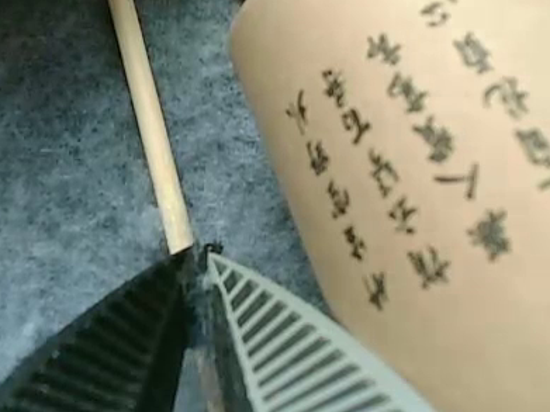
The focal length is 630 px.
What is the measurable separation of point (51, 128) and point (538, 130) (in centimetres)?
10.2

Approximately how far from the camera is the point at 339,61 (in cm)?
8.6

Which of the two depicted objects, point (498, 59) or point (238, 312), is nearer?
point (498, 59)

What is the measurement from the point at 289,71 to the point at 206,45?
2.09 inches

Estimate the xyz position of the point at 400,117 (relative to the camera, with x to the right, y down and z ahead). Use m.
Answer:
(0.016, -0.011, 0.082)

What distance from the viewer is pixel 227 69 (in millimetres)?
139

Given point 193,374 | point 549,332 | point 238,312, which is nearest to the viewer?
point 549,332

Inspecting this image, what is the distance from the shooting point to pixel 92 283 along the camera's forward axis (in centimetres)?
13.6

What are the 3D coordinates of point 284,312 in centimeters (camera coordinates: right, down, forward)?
(0.1, 1.7, 10.2)

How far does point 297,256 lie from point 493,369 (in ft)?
0.207

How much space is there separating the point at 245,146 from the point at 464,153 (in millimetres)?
66

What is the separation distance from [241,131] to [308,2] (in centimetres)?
5.3

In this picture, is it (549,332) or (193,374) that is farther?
(193,374)

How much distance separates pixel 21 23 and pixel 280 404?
10.6 centimetres

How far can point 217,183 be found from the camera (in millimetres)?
137

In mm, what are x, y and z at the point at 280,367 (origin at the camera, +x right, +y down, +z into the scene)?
(1, 22, 90)

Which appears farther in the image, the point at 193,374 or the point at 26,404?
the point at 193,374

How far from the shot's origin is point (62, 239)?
0.137m

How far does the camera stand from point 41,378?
89mm

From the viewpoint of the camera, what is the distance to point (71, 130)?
139mm

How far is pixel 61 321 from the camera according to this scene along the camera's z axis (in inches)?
5.37

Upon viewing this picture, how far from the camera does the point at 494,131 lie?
7.7 centimetres

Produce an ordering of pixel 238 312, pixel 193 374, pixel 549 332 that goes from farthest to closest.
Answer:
1. pixel 193 374
2. pixel 238 312
3. pixel 549 332
